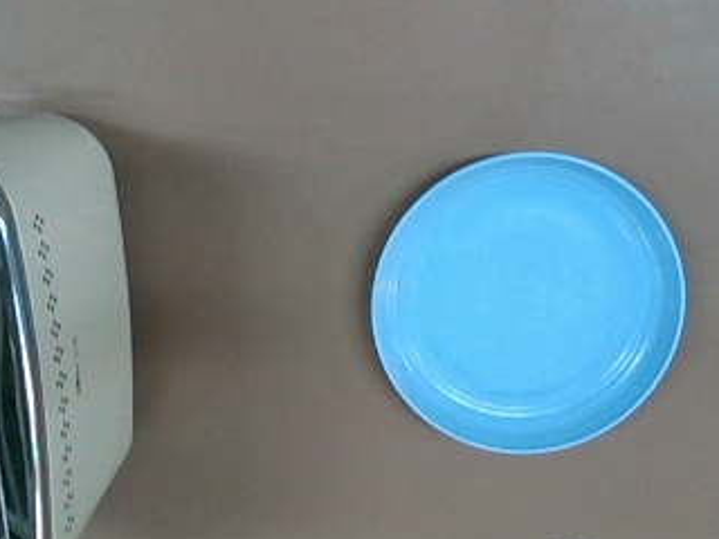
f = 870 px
Query: is the blue plate at (531, 293) thinner than 15 centimeters across
Format: JSON
Result: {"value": false}
Query: How far away does the blue plate at (531, 293) sit from the point where this was shot? [cm] A rough figure will do. Format: JSON
Result: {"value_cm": 57}
